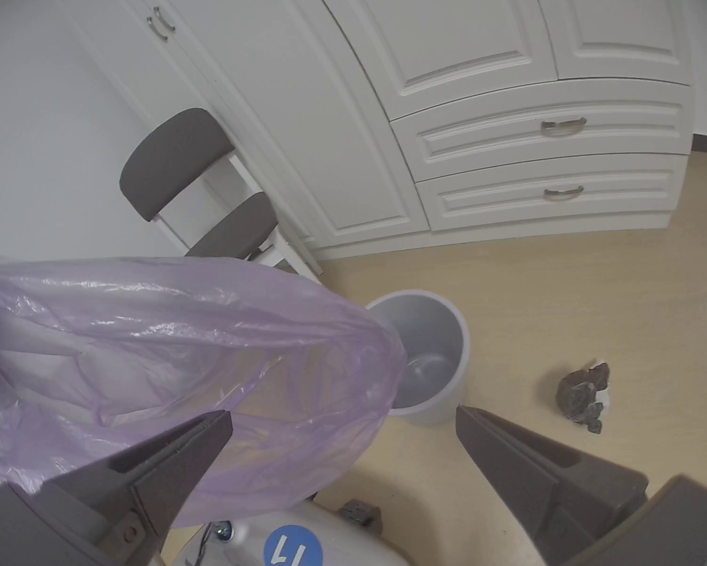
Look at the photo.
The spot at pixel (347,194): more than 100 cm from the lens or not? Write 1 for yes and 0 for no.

0

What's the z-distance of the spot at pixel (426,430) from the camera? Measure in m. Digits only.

0.478

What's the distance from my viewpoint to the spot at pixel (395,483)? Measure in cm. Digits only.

42.9

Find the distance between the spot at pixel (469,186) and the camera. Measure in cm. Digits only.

60.5

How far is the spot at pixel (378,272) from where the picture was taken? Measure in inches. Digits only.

34.7

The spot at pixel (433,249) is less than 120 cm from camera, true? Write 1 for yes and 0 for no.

1

